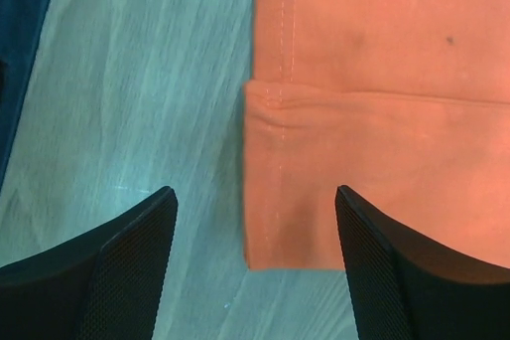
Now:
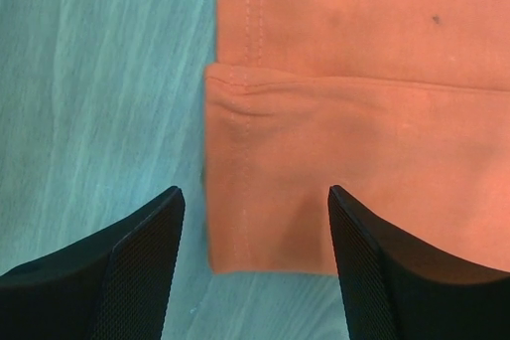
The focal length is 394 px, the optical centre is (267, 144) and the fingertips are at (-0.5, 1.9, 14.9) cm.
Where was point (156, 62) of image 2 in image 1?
[197, 78]
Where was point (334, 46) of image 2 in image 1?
[359, 64]
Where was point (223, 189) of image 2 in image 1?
[259, 193]
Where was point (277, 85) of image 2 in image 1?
[307, 99]
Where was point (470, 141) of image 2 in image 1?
[481, 150]
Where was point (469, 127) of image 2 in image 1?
[480, 137]
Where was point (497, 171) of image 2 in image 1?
[505, 176]
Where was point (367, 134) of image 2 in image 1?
[388, 144]
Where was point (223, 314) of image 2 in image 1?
[255, 308]
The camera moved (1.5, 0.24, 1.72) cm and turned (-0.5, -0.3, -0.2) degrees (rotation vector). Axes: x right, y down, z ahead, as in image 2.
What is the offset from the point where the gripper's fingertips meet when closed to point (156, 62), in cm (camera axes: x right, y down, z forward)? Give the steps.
Match in image 1: (197, 78)
Lens distortion: small
Without the rotation = (197, 78) rotated by (0.5, 0.3, 0.2) degrees = (199, 74)
Disparity in x = 199 - 156 = 43 px
Pixels from centre = 199 - 267 = -68 px
Depth = (focal length × move right - pixels from centre × move ahead) / disparity = (394 × 1.5 - (-68) × 1.72) / 43 = (591 - (-116.96)) / 43 = 707.96 / 43 = 16.5 cm
Right of the camera = (x - centre x) × depth / focal length = (156 - 267) × 16.5 / 394 = -4.6 cm
Down from the camera = (y - centre y) × depth / focal length = (62 - 144) × 16.5 / 394 = -3.4 cm
Offset = (right, down, depth) - fingertips = (-4.6, -3.4, 16.5) - (-0.5, 1.9, 14.9) = (-4.1, -5.3, 1.6) cm
Between the fingers? no
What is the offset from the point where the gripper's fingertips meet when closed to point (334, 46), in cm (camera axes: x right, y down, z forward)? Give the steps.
Match in image 1: (359, 64)
Lens distortion: small
Without the rotation = (359, 64) rotated by (0.5, 0.3, 0.2) degrees = (362, 61)
Disparity in x = 362 - 334 = 28 px
Pixels from centre = 362 - 267 = 95 px
Depth = (focal length × move right - pixels from centre × move ahead) / disparity = (394 × 1.5 - 95 × 1.72) / 28 = (591 - 163.4) / 28 = 427.6 / 28 = 15.3 cm
Right of the camera = (x - centre x) × depth / focal length = (334 - 267) × 15.3 / 394 = 2.6 cm
Down from the camera = (y - centre y) × depth / focal length = (46 - 144) × 15.3 / 394 = -3.8 cm
Offset = (right, down, depth) - fingertips = (2.6, -3.8, 15.3) - (-0.5, 1.9, 14.9) = (3.1, -5.7, 0.4) cm
Between the fingers? no
